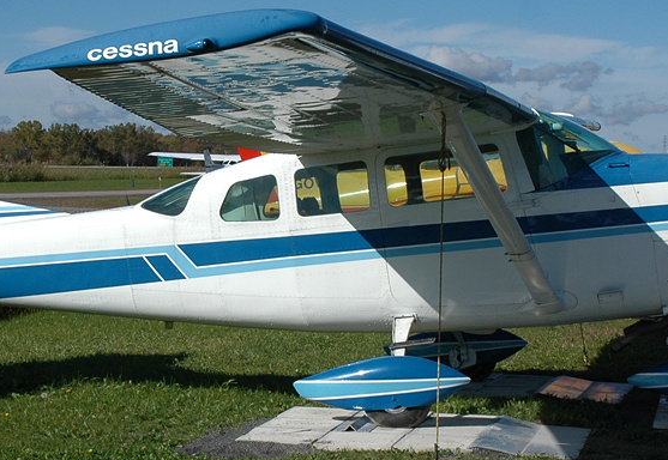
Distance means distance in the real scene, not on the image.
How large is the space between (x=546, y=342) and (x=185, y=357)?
4485 mm

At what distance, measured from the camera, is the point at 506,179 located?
23.9 feet

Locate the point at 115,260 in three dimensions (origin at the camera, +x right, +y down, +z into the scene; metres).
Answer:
(-2.06, 0.29, 8.19)

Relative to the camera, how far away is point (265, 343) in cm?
1080

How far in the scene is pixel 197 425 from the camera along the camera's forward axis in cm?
723

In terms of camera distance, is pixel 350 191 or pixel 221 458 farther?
pixel 350 191

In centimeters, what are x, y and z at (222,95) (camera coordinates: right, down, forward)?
(-72, -87, 568)

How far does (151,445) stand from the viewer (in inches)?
260

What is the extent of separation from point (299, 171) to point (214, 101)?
74.3 inches

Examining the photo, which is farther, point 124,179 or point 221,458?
point 124,179

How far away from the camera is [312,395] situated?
21.6 ft

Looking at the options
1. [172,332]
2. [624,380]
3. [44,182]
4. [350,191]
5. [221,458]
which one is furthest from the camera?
[44,182]

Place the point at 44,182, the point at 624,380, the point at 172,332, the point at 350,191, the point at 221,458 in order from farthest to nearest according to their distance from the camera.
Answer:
the point at 44,182, the point at 172,332, the point at 624,380, the point at 350,191, the point at 221,458

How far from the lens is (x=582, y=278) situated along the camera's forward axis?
719cm

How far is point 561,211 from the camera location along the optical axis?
23.6ft

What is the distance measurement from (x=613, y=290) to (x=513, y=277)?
2.58 feet

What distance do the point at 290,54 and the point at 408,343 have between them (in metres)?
3.73

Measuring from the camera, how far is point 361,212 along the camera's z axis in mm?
7495

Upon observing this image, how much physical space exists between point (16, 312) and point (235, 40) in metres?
11.6

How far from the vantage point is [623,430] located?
696 centimetres

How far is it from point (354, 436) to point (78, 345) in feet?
17.0

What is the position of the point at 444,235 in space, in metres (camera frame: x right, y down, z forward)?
(0.91, 0.05, 7.35)

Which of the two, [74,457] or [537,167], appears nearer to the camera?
[74,457]
